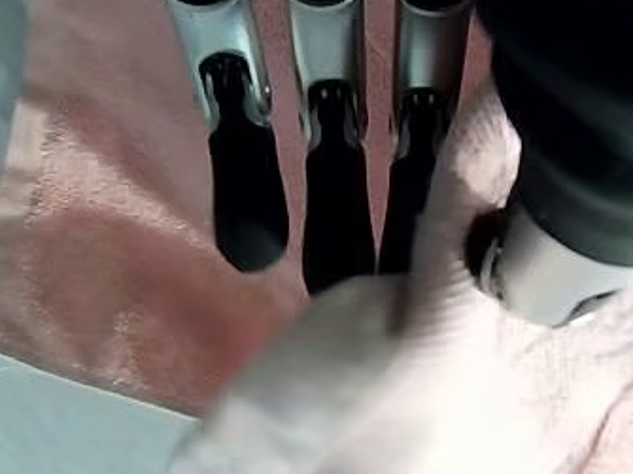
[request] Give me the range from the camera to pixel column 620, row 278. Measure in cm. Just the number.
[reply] 9.1
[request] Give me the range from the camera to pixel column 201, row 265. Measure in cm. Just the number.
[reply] 29.5
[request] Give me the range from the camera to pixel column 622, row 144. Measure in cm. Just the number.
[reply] 6.4
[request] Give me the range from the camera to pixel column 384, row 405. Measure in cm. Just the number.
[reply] 14.8
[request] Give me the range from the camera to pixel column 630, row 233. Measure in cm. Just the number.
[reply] 7.7
